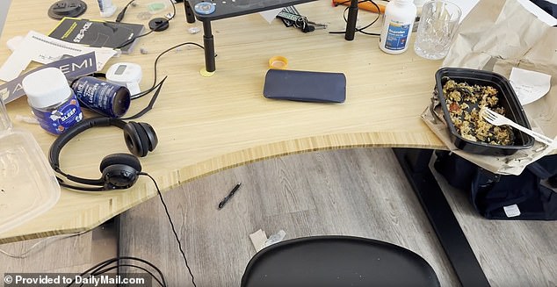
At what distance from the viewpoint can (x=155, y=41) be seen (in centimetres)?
113

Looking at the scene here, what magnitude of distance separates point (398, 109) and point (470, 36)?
25cm

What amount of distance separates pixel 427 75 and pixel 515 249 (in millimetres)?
864

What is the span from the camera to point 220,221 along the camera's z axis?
162 centimetres

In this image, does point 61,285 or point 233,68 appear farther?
point 61,285

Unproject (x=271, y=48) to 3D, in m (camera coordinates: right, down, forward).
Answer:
(-0.02, -0.24, 1.13)

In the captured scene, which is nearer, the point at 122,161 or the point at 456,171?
the point at 122,161

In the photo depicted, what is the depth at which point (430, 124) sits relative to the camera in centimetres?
93

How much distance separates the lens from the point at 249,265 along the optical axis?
3.14ft

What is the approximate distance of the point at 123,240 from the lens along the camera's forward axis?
1548mm

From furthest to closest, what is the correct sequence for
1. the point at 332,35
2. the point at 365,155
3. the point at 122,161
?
the point at 365,155, the point at 332,35, the point at 122,161

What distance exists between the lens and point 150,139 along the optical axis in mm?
838

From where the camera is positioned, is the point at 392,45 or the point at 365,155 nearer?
the point at 392,45

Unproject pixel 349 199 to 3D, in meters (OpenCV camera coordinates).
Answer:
(0.27, 0.21, 1.70)

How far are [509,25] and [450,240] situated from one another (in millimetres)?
805

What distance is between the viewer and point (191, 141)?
90 centimetres

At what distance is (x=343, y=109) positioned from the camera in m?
0.98

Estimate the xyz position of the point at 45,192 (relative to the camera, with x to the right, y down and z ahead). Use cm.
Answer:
(-41, 9, 80)

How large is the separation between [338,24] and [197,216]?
0.85 m

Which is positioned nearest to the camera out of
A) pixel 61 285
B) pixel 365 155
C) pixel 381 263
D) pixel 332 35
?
pixel 381 263

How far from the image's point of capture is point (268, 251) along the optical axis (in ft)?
3.22

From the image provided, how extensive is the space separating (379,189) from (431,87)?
768 millimetres

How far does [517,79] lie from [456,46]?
15cm
